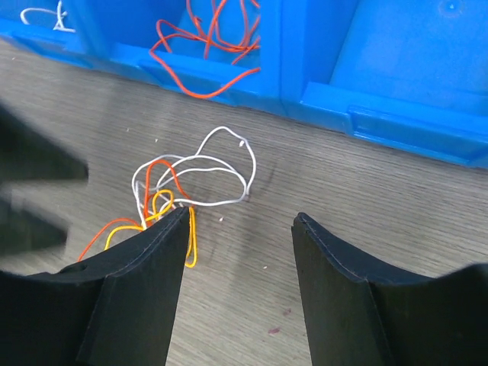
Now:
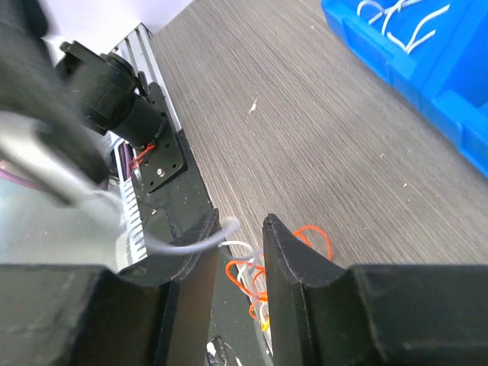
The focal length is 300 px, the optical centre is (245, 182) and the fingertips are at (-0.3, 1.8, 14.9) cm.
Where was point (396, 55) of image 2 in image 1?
[68, 39]
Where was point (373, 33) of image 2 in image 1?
[41, 31]
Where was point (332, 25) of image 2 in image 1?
[15, 45]
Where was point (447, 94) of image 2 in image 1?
[114, 46]
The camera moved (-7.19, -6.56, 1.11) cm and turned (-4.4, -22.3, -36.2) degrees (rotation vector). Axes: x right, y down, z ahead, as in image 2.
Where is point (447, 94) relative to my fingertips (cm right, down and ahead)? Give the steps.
In image 1: (114, 46)
Lens distortion: small
Corrected for the turn = (114, 46) rotated by (4.4, 22.3, 36.2) degrees = (339, 7)
Shift in x = 339 - 447 = -108 px
Pixels from centre = 339 - 245 = 94 px
Depth = (focal length * move right - pixels from centre * move ahead) / shift = (300 * (-7.19) - 94 * 1.11) / (-108) = (-2157 - 104.34) / (-108) = -2261.34 / (-108) = 20.9 cm
Right of the camera ~ 14.3 cm
Down from the camera ~ -6.2 cm
Offset = (right, down, depth) - fingertips = (14.3, -6.2, 20.9) - (-0.3, 1.8, 14.9) = (14.6, -8.0, 6.0) cm
Between the fingers? no
